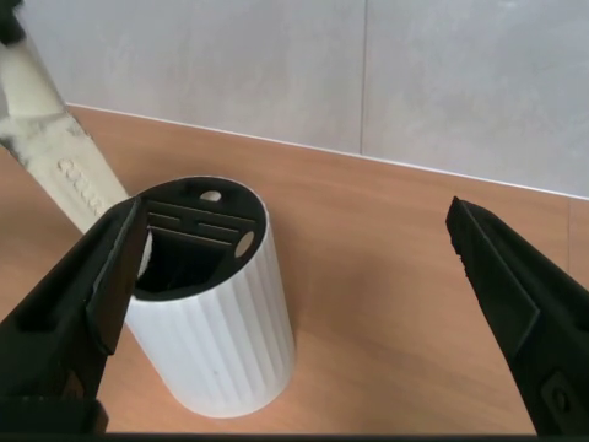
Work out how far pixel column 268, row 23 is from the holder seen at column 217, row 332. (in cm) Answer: Best guess: 51.4 cm.
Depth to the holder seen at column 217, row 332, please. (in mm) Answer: Roughly 307 mm from the viewpoint.
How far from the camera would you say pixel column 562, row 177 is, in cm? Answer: I'd estimate 59.6 cm.
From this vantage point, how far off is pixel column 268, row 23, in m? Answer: Around 0.632 m.
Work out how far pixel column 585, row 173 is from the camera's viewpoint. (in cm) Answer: I'd say 58.0 cm.
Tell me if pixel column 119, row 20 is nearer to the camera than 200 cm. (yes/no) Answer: yes
